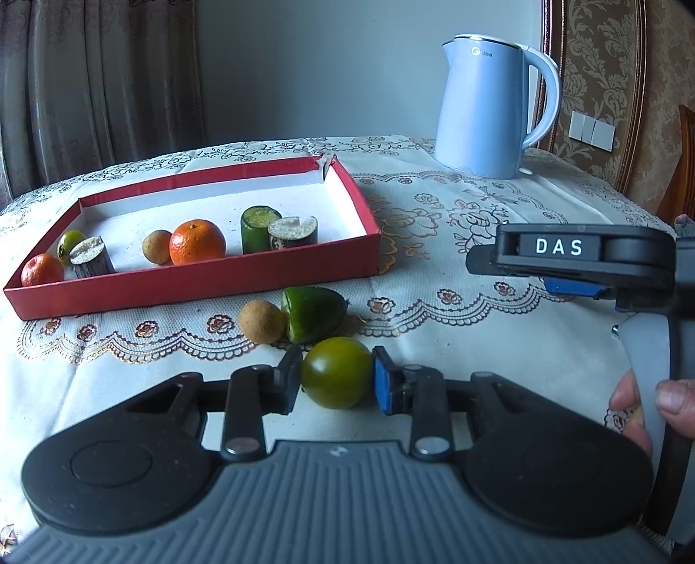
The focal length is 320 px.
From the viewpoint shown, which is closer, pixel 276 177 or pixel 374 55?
pixel 276 177

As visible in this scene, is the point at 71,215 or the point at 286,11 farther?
the point at 286,11

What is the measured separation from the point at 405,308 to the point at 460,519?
16.8cm

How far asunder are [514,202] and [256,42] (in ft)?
3.48

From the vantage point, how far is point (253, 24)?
34.60 inches

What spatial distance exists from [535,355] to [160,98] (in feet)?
4.18

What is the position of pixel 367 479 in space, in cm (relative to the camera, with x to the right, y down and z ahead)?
(0.5, 3.8, 5.1)

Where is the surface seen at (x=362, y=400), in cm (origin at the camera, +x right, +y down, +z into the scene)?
(1.1, 6.2, 15.0)

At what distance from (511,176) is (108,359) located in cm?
56.1

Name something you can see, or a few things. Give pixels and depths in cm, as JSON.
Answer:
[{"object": "small brown round fruit", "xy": [262, 322], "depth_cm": 16.9}, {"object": "pale blue kettle", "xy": [491, 109], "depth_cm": 40.0}, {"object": "green tomato", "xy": [338, 373], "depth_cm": 12.9}]

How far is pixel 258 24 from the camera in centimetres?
87.5

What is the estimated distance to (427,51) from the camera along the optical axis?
81.2cm

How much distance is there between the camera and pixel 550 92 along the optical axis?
0.36 meters

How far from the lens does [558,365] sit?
0.539 ft

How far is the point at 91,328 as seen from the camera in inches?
7.08

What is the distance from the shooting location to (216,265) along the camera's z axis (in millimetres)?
191

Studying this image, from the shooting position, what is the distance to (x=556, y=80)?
0.34 metres

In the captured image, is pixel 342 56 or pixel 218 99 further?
pixel 218 99
